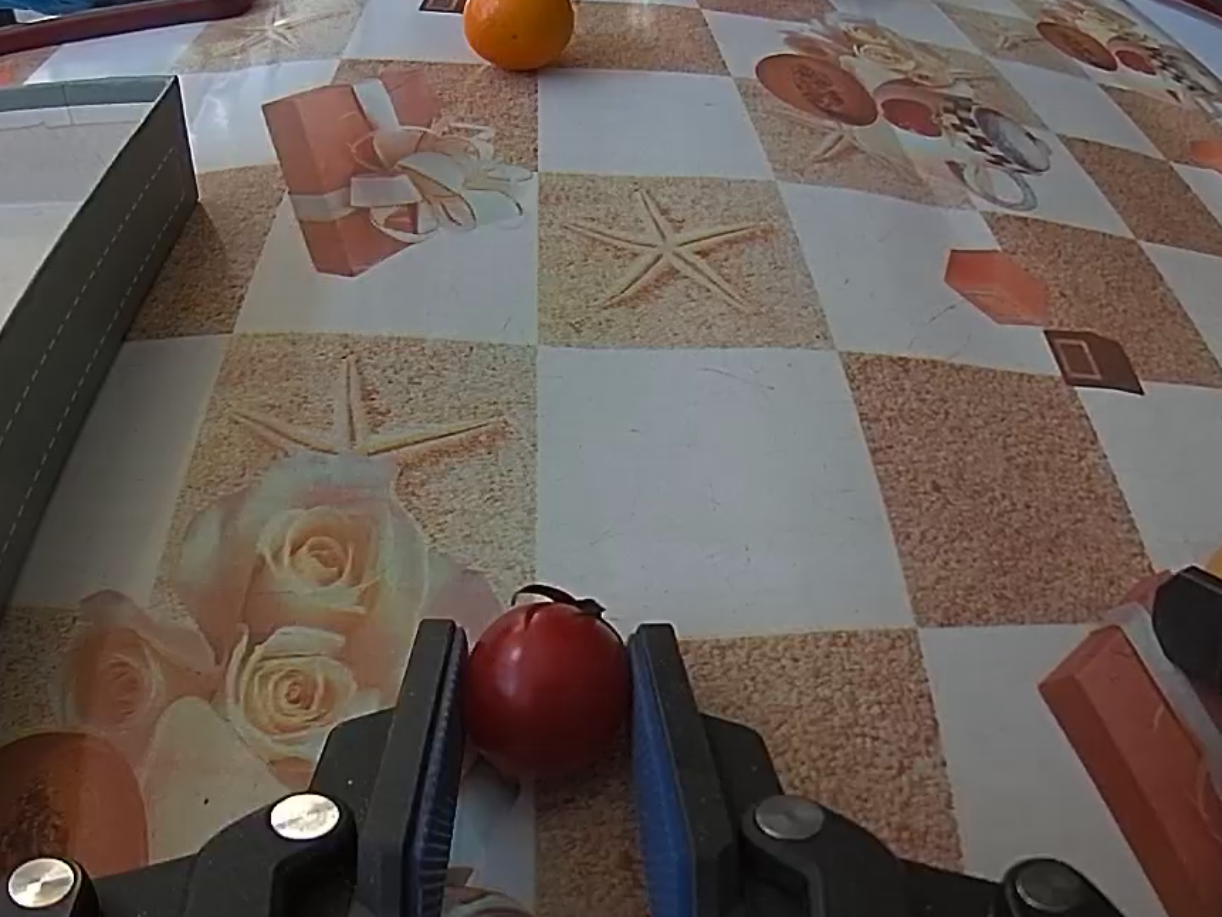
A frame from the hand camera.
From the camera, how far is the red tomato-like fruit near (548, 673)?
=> 10.6 cm
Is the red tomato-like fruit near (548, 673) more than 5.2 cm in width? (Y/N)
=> N
